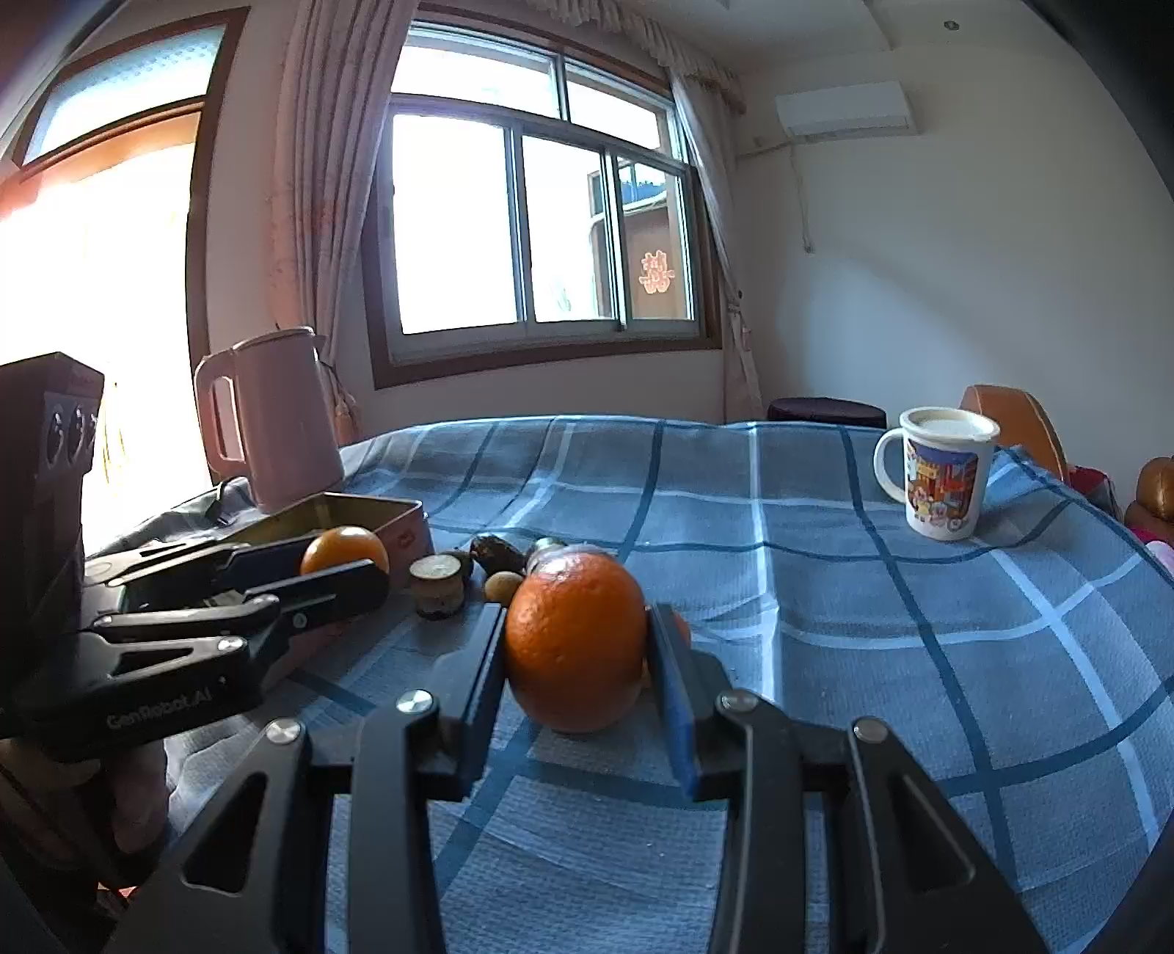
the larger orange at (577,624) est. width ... 1.3in
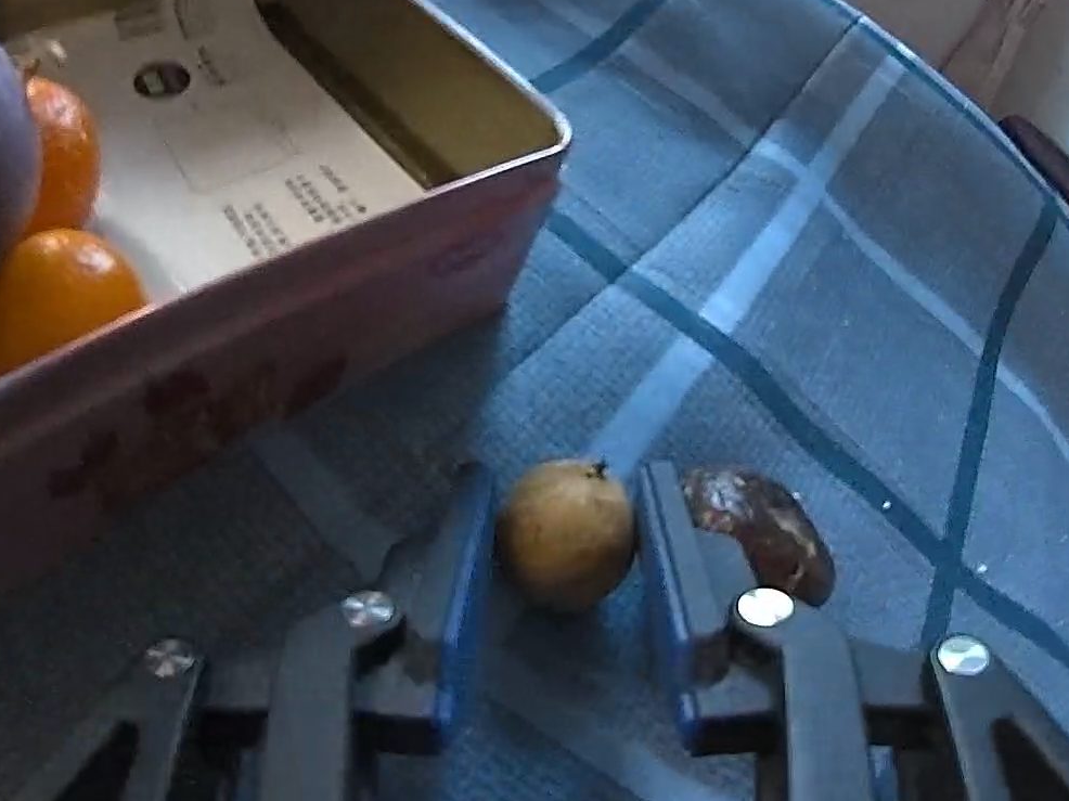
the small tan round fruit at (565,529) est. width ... 1.0in
